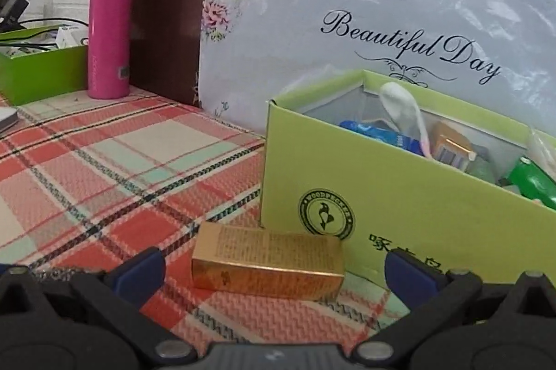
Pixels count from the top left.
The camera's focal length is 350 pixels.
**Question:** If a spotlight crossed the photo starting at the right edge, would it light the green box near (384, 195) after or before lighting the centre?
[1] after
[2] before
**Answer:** 2

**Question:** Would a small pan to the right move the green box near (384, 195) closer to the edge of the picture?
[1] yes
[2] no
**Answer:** 2

